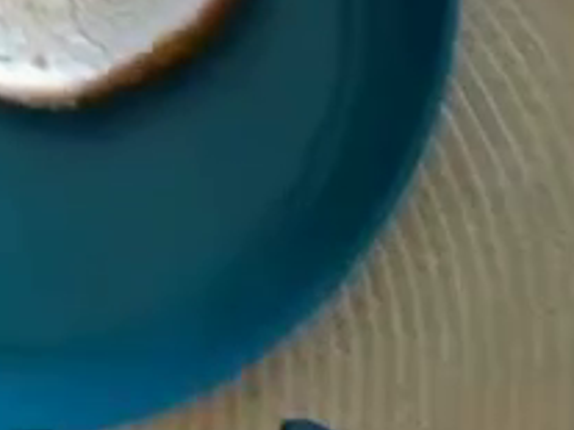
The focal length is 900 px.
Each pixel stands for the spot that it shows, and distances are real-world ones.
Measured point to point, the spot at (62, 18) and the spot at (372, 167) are 7.6 cm apart.
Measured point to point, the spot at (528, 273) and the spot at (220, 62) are 8.6 cm apart.
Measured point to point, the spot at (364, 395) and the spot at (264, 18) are 9.2 cm apart.
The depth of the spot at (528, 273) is 22.4 cm.
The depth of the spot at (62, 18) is 20.3 cm.
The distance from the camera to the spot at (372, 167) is 20.0 cm.
